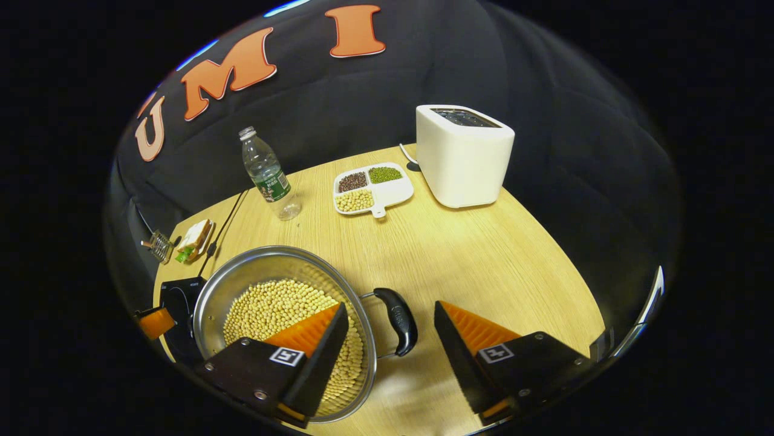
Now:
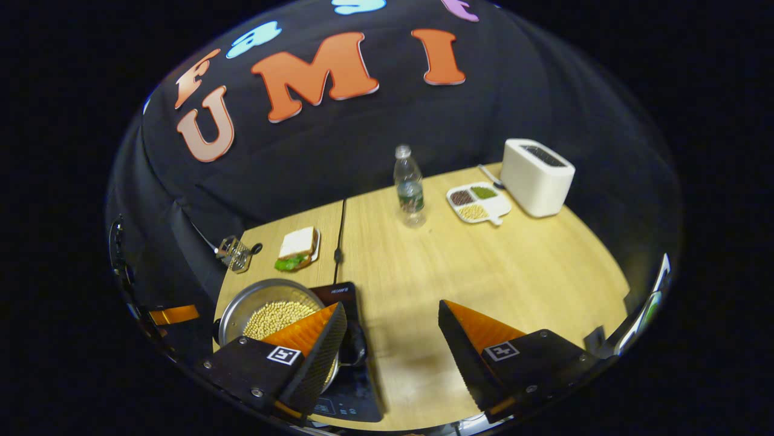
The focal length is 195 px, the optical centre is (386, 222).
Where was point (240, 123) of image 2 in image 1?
[168, 125]
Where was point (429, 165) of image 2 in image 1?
[339, 148]
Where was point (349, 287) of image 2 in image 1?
[199, 282]
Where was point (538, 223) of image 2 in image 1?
[456, 217]
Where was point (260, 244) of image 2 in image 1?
[180, 237]
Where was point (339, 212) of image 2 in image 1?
[237, 203]
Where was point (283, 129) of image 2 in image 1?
[196, 126]
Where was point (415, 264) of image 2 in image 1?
hidden
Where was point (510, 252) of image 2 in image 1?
[387, 261]
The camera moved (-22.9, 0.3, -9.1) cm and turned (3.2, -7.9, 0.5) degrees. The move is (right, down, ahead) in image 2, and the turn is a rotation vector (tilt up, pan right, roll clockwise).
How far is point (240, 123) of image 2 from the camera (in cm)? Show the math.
Match in image 1: (168, 125)
Lens distortion: too large to triangulate
Depth ~ 41.9 cm
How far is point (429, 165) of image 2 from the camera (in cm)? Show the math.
Match in image 1: (339, 148)
Lens distortion: too large to triangulate
Depth ~ 65.5 cm
